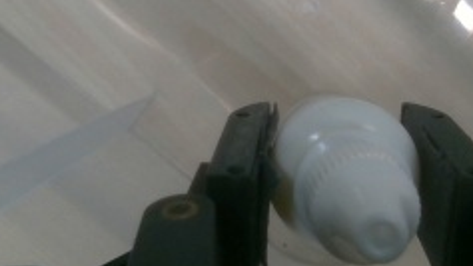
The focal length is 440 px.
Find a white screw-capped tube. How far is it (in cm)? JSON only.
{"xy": [346, 191], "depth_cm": 7.1}
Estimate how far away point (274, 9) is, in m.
0.134
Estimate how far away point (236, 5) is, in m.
0.134
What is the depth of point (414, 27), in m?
0.134
